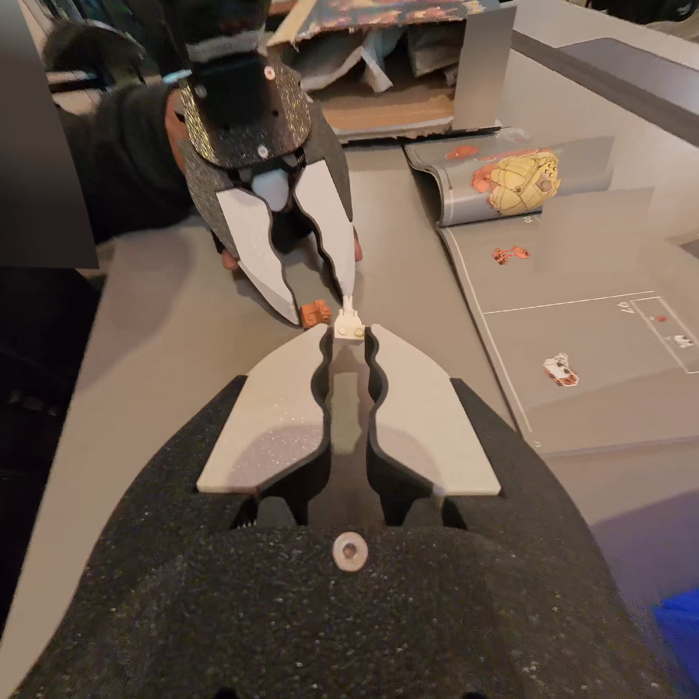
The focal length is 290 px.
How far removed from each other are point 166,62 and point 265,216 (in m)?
2.16

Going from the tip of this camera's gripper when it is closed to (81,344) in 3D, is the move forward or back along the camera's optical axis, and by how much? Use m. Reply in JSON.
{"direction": "forward", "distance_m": 0.093}

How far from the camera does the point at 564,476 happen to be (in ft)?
0.49

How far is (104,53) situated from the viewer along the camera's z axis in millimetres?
376

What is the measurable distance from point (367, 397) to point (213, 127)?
18.3cm

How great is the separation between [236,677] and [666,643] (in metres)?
0.18

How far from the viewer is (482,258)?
22.5 cm

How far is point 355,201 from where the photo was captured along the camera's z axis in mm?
291

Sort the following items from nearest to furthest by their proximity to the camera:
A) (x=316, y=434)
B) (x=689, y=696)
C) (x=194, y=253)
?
(x=316, y=434), (x=689, y=696), (x=194, y=253)

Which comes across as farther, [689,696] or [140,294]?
[140,294]

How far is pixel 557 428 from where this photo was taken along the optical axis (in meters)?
0.16

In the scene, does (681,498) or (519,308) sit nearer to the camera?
(681,498)

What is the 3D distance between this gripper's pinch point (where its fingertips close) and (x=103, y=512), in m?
0.17

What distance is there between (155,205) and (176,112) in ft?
0.43

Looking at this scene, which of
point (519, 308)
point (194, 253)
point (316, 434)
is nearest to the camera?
point (316, 434)

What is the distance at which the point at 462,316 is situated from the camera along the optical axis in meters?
0.21

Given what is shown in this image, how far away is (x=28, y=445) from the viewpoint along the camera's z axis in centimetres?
17.6

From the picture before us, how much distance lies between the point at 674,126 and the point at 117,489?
1.886 feet

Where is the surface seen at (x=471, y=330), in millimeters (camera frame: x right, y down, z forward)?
(83, -13, 201)

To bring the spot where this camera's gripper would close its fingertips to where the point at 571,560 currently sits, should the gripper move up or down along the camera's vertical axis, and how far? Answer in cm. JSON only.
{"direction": "down", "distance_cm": 4.8}

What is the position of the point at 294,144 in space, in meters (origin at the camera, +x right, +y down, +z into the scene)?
(-0.034, -0.125, 0.179)

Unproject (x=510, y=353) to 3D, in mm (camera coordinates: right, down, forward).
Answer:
(102, 3, 186)

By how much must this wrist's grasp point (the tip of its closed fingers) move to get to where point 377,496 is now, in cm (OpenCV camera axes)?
(1.5, 8.7, 1.0)

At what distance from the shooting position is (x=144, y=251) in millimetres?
283

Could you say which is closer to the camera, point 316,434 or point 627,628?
point 627,628

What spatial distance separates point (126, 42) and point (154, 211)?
29.8cm

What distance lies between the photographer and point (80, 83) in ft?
1.31
